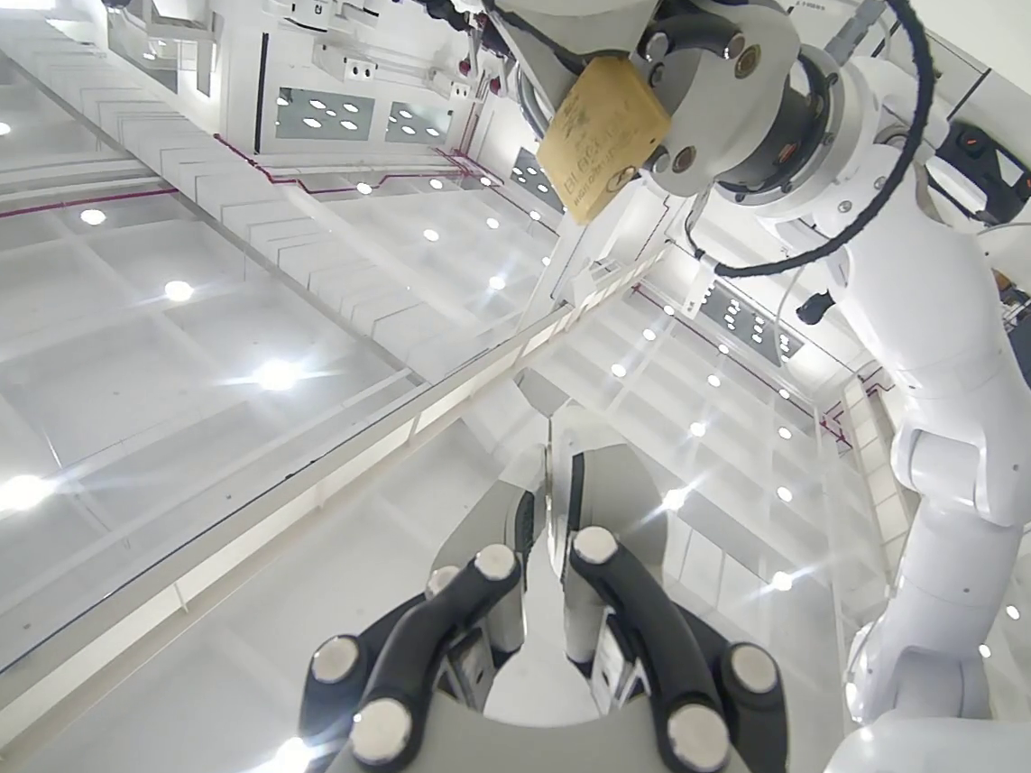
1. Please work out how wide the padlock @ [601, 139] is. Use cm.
4.1
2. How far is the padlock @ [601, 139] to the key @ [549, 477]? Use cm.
10.7
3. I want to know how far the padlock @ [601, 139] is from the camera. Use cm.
13.2
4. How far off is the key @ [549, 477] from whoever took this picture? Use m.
0.117
